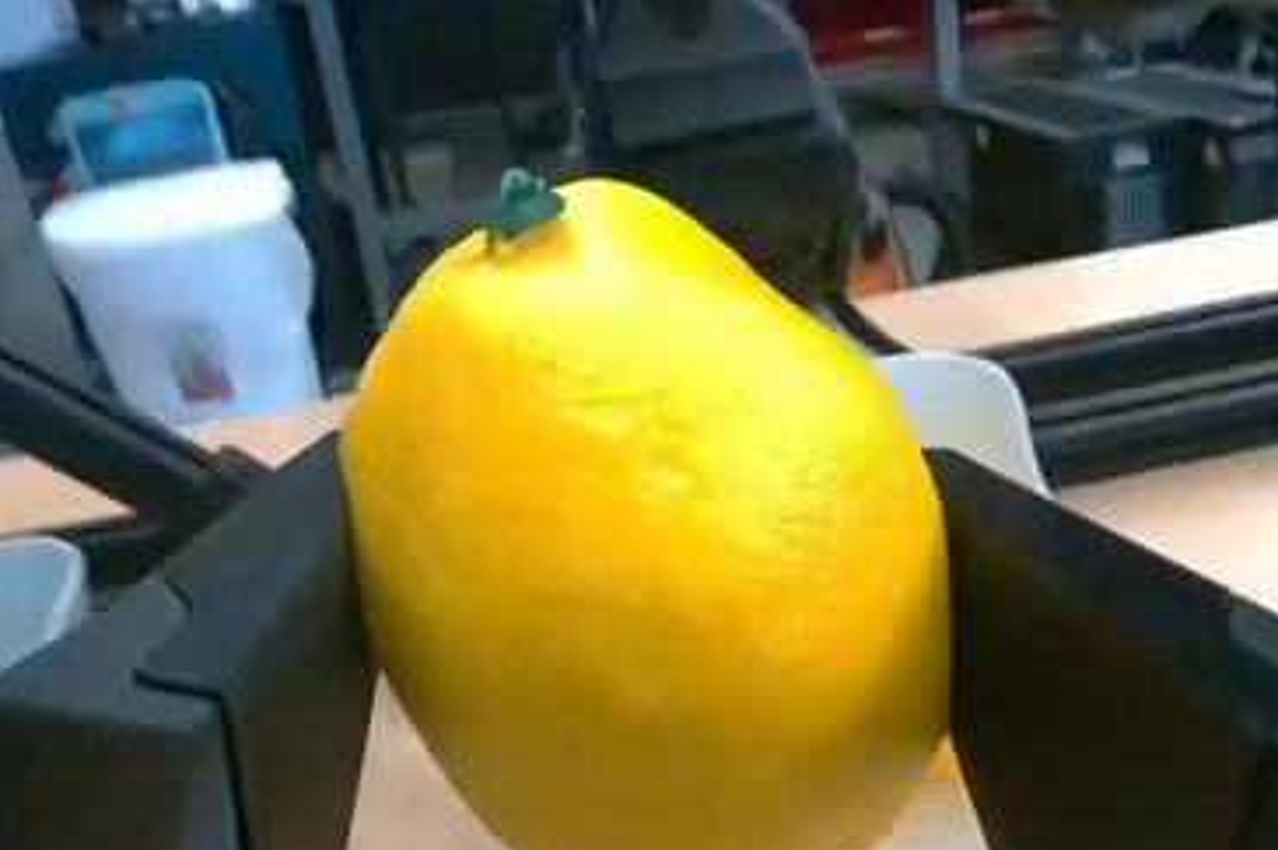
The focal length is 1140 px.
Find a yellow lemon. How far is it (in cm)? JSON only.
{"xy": [646, 550], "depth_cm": 7.7}
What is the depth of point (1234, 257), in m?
0.52
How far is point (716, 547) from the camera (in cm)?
7.7
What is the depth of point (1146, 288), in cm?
49.8
